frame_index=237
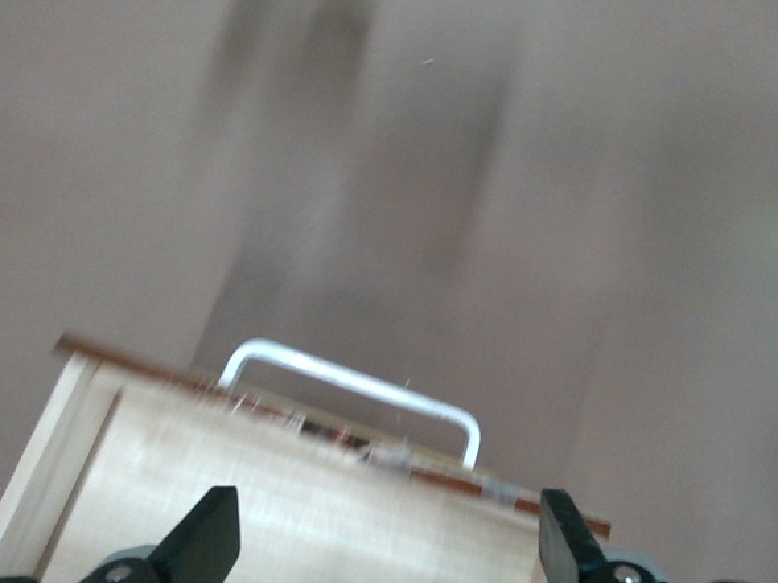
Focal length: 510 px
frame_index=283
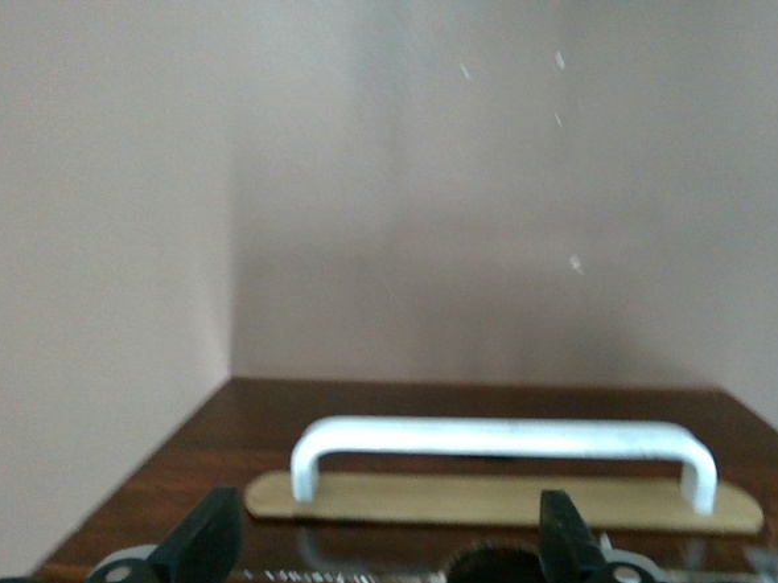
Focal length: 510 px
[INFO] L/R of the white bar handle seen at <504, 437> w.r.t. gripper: right
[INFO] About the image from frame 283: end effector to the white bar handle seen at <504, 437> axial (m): 0.043
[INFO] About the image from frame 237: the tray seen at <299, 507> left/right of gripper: left
